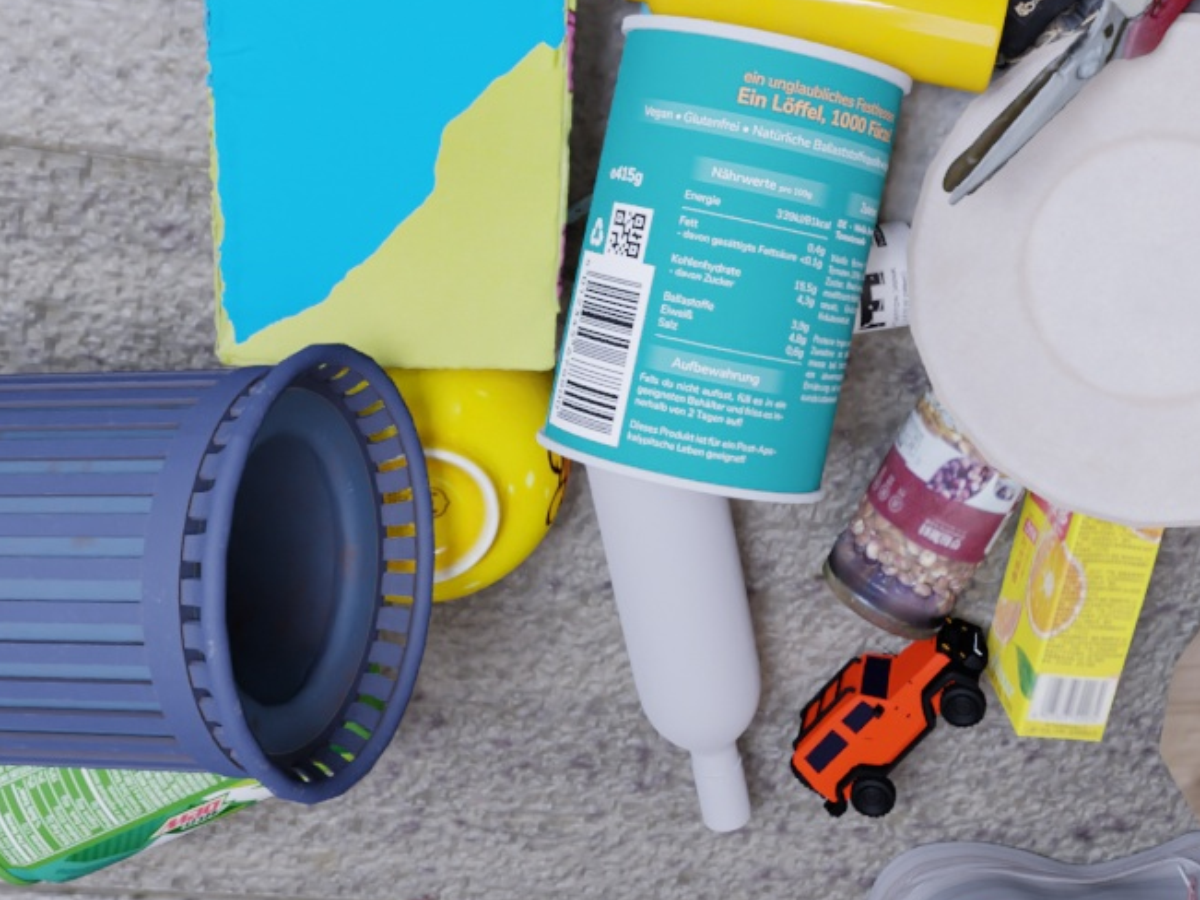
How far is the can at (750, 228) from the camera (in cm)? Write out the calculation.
Endpoints: (774, 35), (682, 488)
Actual size ≈ 15.7 cm
Size in pixels = √((774 - 682)² + (488 - 35)²) = 462 px
Focal length ≈ 1690 px
Depth = focal length × actual size / size in pixels = 1690 × 15.7 / 462 = 57.4 cm
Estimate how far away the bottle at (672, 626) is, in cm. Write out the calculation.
Endpoints: (653, 483), (734, 831)
Actual size ≈ 14.7 cm
Size in pixels = √((734 - 653)² + (831 - 483)²) = 357 px
Depth = focal length × actual size / size in pixels = 1690 × 14.7 / 357 = 69.6 cm
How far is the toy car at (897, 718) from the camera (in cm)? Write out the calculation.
Endpoints: (812, 791), (978, 625)
Actual size ≈ 10.0 cm
Size in pixels = √((978 - 812)² + (791 - 625)²) = 235 px
Depth = focal length × actual size / size in pixels = 1690 × 10.0 / 235 = 71.9 cm
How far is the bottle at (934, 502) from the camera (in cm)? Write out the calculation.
Endpoints: (969, 441), (864, 620)
Actual size ≈ 8.4 cm
Size in pixels = √((969 - 864)² + (620 - 441)²) = 208 px
Depth = focal length × actual size / size in pixels = 1690 × 8.4 / 208 = 68.2 cm
